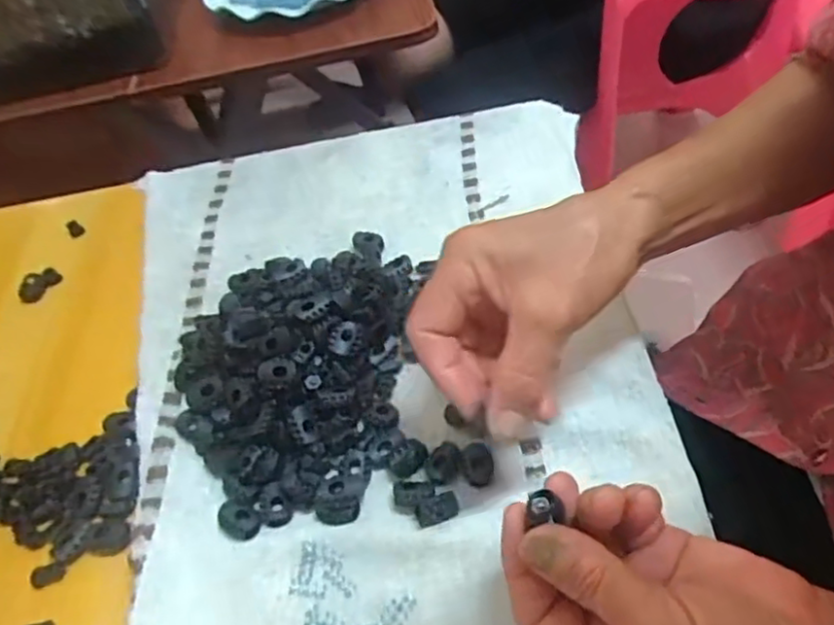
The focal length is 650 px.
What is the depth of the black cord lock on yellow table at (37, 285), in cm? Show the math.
Endpoints: (20, 301), (56, 270)
True size ≈ 3.5 cm
Size in pixels = √((56 - 20)² + (301 - 270)²) = 48 px
Depth = focal length × true size / size in pixels = 650 × 3.5 / 48 = 47.4 cm
